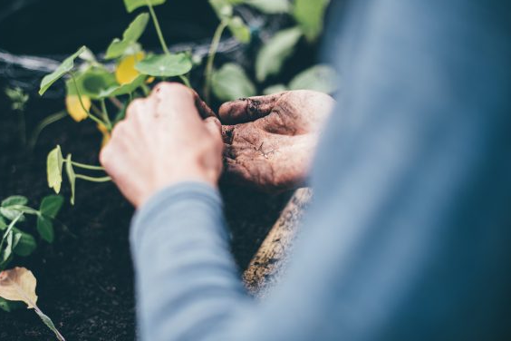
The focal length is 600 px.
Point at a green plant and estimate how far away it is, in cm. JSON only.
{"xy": [18, 107], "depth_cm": 65.0}
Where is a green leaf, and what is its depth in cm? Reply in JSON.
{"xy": [165, 65], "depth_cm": 55.0}
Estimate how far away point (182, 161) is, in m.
0.371
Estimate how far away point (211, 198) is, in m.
0.358
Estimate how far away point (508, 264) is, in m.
0.298
